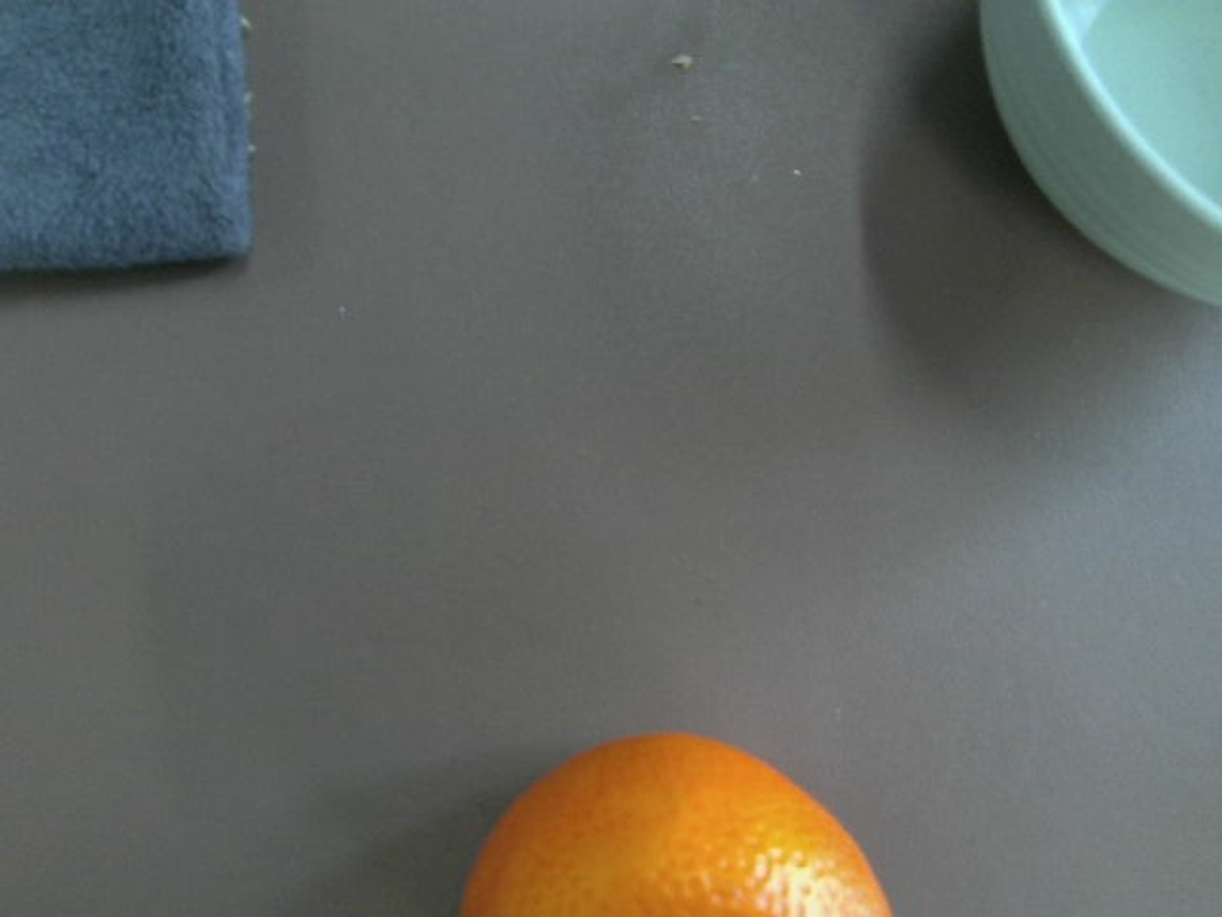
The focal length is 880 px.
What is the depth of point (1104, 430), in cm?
19.3
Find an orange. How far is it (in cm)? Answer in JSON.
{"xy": [669, 822], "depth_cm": 13.2}
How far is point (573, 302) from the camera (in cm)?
19.1
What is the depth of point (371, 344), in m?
0.188
